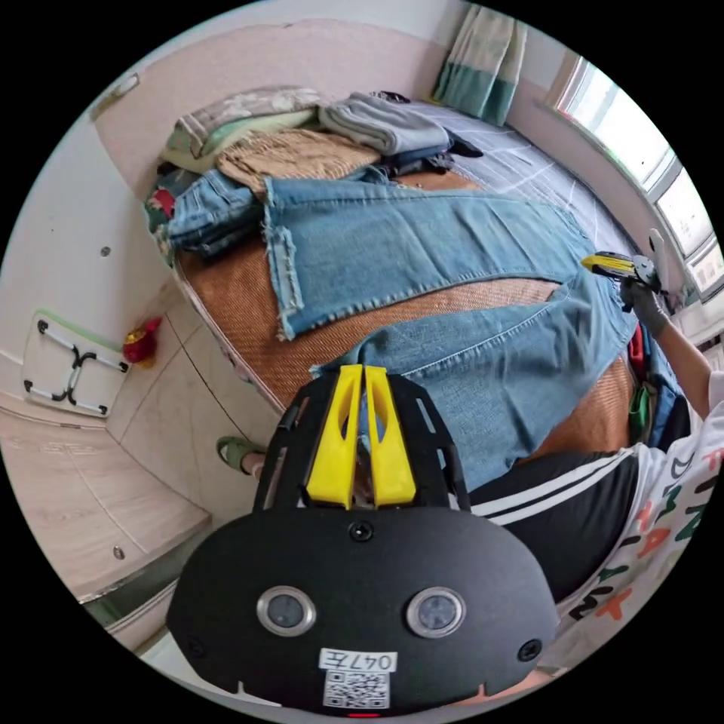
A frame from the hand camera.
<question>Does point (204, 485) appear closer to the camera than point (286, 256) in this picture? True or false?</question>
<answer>false</answer>
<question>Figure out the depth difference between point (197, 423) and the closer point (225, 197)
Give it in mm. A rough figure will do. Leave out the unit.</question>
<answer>647</answer>
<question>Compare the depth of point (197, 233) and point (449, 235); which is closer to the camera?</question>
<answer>point (197, 233)</answer>
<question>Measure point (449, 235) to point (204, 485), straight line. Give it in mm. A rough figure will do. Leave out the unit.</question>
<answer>1492</answer>
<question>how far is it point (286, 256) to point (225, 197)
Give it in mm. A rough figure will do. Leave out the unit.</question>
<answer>185</answer>
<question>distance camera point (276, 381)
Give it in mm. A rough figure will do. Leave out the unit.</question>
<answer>333</answer>
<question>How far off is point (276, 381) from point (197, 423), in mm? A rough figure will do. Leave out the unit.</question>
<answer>1007</answer>
